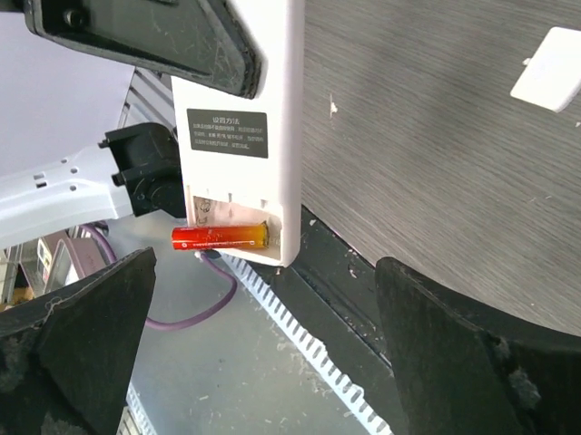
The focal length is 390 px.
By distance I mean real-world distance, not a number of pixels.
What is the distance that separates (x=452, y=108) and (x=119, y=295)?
29.1 cm

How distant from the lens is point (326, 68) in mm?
394

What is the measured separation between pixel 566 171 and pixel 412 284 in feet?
0.724

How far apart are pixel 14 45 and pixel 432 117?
54.4 cm

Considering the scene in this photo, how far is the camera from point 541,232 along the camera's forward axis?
0.278 metres

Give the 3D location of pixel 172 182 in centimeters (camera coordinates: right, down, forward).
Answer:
(-11.4, -3.4, 37.2)

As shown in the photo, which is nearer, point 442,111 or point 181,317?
point 442,111

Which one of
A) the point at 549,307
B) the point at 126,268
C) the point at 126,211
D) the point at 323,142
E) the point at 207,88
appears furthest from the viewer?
the point at 323,142

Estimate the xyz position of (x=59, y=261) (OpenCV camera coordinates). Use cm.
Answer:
(-46.7, 8.9, 76.5)

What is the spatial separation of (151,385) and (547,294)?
1.867ft

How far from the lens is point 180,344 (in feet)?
1.840

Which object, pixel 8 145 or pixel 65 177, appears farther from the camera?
pixel 8 145

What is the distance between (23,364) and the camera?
69 millimetres

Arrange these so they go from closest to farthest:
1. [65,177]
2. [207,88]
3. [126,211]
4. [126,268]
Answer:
[126,268], [207,88], [65,177], [126,211]

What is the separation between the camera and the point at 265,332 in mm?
448

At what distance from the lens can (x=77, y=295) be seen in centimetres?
9.5

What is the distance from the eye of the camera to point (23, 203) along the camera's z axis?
1.054 ft

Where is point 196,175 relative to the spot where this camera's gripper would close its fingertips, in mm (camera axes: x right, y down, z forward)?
(-30, -35, 17)

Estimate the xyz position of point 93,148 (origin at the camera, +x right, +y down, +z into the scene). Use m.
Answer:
(-0.190, -0.067, 0.367)

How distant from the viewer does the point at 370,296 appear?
365mm

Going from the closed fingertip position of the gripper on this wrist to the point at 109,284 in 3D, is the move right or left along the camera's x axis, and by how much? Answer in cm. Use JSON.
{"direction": "left", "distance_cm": 4.0}

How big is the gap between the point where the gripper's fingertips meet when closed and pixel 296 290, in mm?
275

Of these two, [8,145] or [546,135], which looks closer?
[546,135]

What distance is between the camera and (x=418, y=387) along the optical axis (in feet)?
0.353

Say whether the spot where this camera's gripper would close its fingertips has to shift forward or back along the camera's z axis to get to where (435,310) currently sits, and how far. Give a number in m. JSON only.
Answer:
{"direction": "back", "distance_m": 0.052}

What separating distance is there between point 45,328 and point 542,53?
12.78 inches

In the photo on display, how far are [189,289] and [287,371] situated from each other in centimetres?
19.3
